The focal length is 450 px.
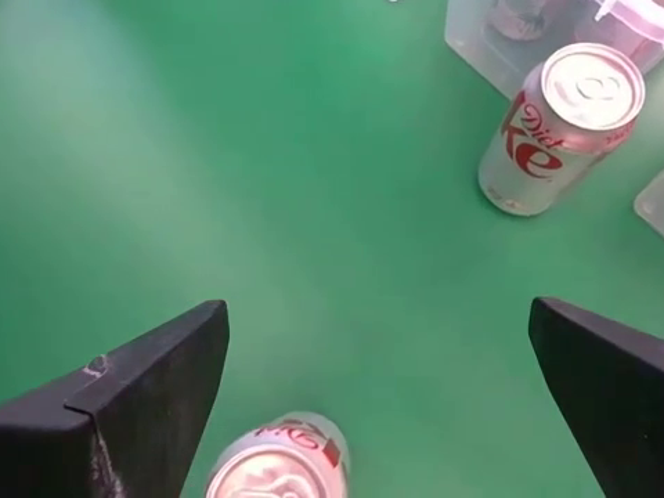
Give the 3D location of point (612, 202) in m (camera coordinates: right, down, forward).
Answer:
(0.219, -0.036, 0.339)

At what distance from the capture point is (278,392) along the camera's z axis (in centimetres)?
31.4

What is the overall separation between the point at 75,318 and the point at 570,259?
37.2 centimetres

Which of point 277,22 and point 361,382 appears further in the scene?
point 277,22

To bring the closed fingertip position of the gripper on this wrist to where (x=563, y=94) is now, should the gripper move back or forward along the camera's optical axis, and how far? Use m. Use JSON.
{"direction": "forward", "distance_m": 0.125}

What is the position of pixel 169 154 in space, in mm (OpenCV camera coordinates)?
(-133, -78, 370)

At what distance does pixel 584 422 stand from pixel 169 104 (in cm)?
38.5

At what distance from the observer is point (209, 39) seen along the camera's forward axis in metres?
0.401

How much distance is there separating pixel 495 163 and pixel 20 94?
400mm

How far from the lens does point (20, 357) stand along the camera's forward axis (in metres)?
0.330

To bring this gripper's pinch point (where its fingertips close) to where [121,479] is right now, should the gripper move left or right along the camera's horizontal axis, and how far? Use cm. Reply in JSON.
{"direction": "left", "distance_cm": 4.5}

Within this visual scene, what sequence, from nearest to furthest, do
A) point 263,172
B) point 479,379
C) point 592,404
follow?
point 592,404, point 479,379, point 263,172

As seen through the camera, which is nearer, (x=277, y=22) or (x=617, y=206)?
(x=617, y=206)

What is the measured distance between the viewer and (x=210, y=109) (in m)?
0.380

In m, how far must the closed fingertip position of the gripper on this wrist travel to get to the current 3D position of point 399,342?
0.219

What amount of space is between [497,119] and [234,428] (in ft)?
1.025

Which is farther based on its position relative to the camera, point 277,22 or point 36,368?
point 277,22

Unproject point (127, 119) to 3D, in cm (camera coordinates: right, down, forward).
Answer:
(-17.1, -10.9, 38.1)

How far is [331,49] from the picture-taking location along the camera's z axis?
392mm

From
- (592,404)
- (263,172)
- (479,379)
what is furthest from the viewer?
(263,172)

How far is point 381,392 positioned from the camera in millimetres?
310

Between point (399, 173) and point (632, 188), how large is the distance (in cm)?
18.4

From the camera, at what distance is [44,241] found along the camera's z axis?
13.95 inches

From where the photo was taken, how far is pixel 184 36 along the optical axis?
1.320 feet

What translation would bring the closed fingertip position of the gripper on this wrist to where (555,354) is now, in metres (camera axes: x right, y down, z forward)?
(0.034, 0.005, -0.013)

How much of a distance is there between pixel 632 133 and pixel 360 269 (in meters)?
0.251

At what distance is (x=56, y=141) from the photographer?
378 millimetres
